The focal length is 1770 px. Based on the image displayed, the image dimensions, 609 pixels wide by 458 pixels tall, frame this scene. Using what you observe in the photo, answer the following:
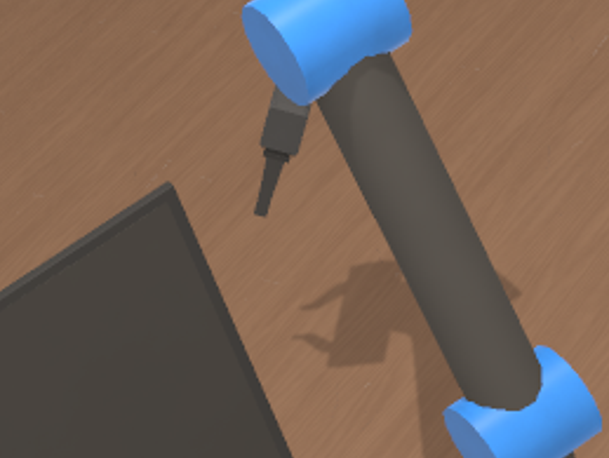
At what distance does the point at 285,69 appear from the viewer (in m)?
1.188

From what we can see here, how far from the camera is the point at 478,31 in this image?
2.022 meters

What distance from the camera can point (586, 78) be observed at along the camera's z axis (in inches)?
74.92

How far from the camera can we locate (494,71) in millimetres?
1958
